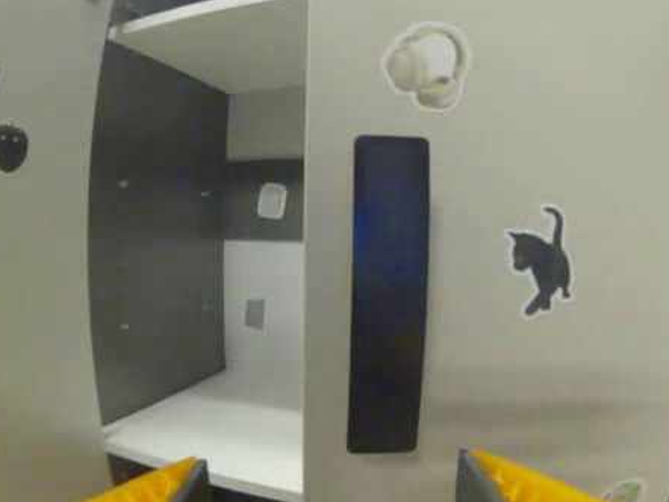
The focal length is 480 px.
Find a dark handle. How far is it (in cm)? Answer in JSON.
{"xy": [389, 294], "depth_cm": 23.2}
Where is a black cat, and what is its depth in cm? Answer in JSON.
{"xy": [541, 260], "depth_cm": 23.0}
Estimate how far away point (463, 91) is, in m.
0.226
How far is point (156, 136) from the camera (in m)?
0.472
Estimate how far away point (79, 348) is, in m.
0.372
